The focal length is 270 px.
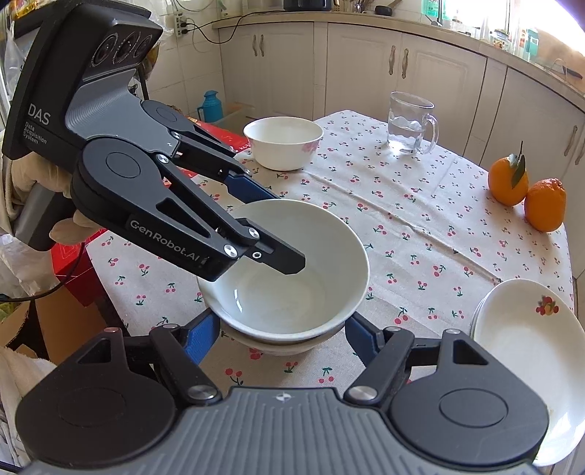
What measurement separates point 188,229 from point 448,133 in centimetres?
121.3

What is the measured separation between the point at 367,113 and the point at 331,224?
1.230 metres

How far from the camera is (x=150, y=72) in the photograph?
977mm

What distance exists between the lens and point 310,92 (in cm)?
128.3

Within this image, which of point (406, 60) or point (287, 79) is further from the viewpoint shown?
point (287, 79)

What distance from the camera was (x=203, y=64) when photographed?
4.684 ft

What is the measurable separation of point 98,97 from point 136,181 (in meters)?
0.061

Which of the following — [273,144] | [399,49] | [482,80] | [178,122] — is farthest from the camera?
[399,49]

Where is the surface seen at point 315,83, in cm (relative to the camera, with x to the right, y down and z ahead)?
(16.6, -87.7, 122.4)

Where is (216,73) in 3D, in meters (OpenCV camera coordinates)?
(-0.460, -1.223, 1.547)

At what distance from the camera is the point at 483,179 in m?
0.387

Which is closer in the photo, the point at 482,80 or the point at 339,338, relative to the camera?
the point at 339,338

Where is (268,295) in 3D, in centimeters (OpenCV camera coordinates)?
(-1.0, 2.8, 17.1)

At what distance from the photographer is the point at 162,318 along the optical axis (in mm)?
221

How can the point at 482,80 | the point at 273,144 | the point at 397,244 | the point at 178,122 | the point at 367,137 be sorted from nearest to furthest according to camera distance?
1. the point at 178,122
2. the point at 397,244
3. the point at 273,144
4. the point at 367,137
5. the point at 482,80

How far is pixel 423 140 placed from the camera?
470 mm

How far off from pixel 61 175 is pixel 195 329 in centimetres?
10.4

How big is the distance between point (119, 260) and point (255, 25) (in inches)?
62.54

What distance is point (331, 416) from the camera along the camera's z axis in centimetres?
4.8

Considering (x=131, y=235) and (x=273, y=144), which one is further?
(x=273, y=144)

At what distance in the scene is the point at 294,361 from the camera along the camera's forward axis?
7.80 inches

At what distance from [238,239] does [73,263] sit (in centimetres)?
32.9

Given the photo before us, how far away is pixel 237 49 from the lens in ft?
4.483
